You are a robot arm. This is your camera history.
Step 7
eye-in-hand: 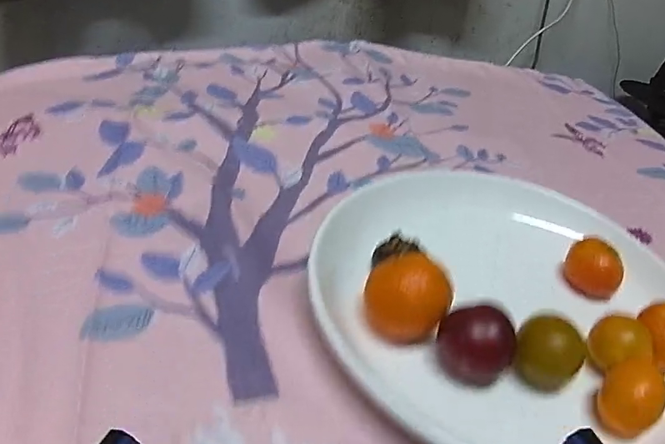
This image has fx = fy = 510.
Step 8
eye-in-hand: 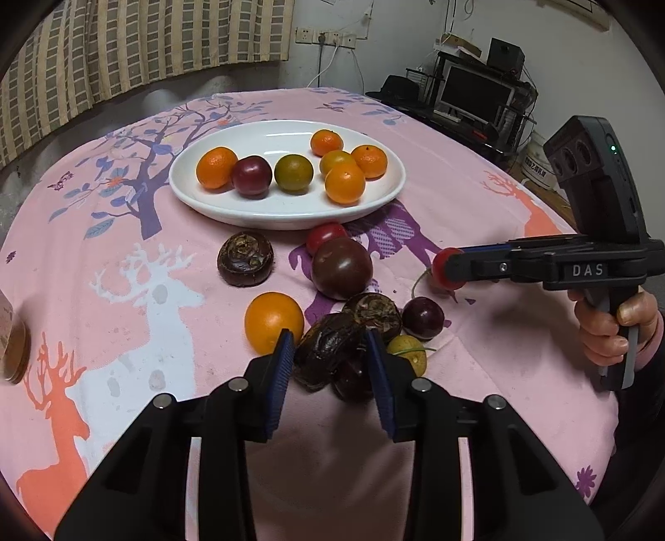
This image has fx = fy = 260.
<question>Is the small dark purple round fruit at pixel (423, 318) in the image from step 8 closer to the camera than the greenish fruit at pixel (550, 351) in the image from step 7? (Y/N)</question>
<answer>Y</answer>
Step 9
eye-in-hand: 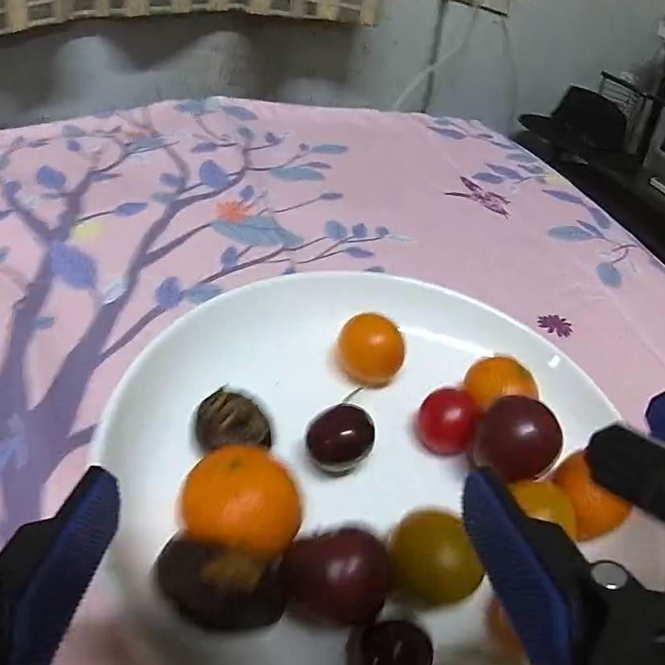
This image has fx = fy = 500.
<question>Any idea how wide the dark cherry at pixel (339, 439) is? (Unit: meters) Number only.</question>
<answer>0.030</answer>
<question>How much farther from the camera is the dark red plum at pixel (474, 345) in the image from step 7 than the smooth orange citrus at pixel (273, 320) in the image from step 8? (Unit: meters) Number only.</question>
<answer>0.102</answer>
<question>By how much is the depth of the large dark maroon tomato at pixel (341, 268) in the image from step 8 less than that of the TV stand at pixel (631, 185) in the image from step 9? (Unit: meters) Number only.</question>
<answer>0.715</answer>
